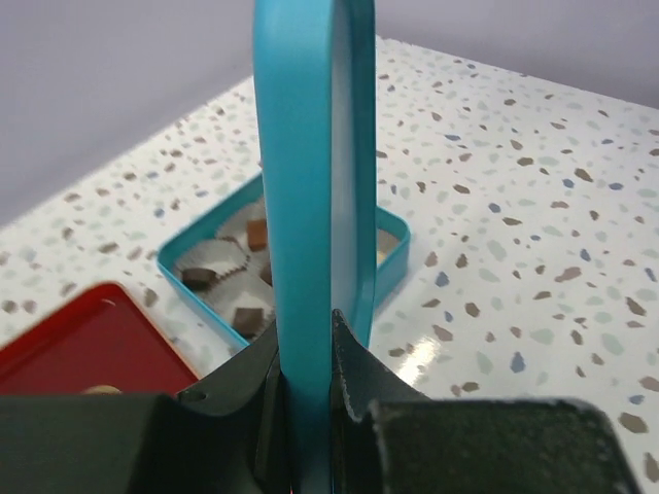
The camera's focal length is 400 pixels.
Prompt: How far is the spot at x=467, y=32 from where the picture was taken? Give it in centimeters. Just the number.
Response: 68

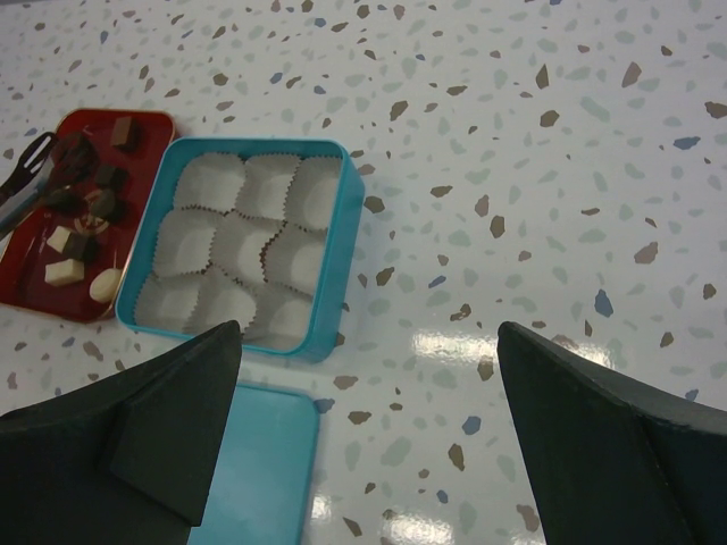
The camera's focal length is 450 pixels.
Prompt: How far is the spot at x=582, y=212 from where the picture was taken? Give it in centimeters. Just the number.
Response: 37

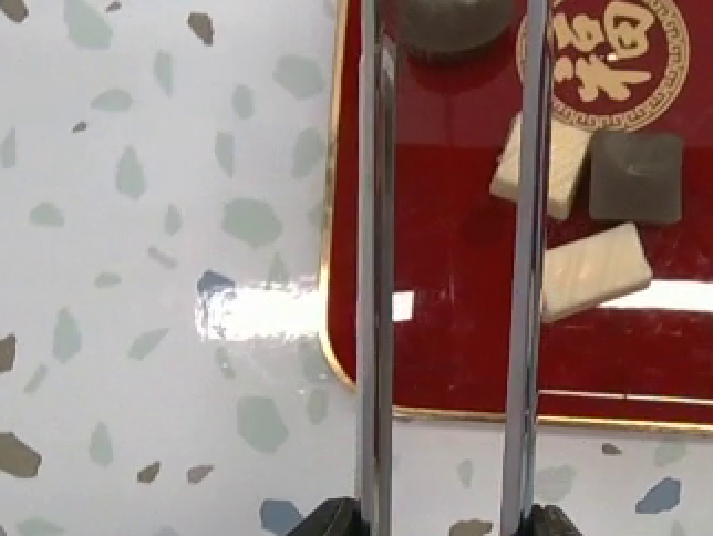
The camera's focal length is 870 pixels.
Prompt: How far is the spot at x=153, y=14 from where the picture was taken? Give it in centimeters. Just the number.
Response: 31

